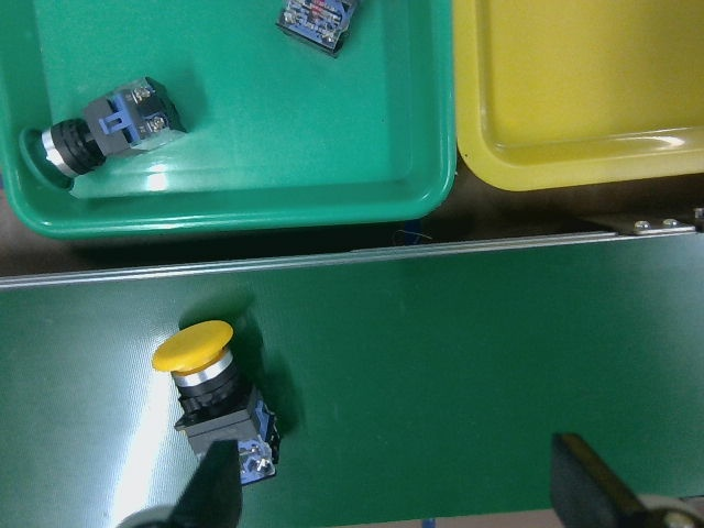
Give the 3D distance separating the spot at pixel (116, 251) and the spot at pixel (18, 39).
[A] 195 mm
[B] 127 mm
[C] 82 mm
B

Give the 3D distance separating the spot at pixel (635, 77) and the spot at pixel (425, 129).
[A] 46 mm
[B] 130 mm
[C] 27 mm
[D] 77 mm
B

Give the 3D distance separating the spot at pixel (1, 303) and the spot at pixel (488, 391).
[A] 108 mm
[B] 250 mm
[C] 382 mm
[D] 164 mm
B

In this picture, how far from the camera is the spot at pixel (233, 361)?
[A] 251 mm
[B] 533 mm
A

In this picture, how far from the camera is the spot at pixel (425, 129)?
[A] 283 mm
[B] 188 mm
A

